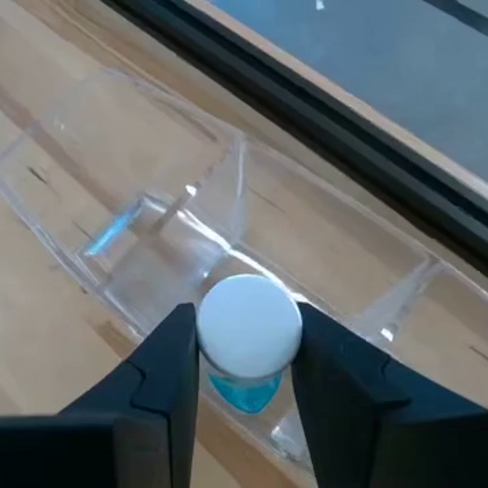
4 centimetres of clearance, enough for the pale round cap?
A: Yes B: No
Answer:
A
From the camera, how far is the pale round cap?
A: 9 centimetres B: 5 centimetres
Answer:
A
